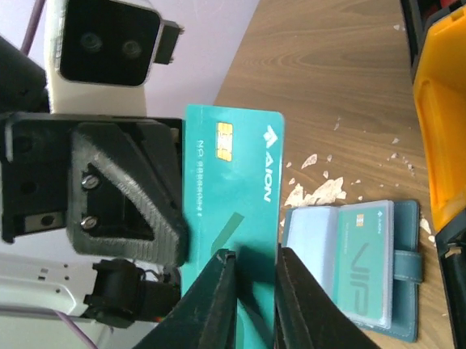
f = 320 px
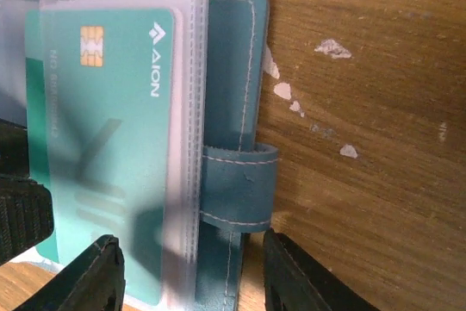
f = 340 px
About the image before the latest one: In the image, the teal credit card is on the right.
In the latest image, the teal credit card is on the left.
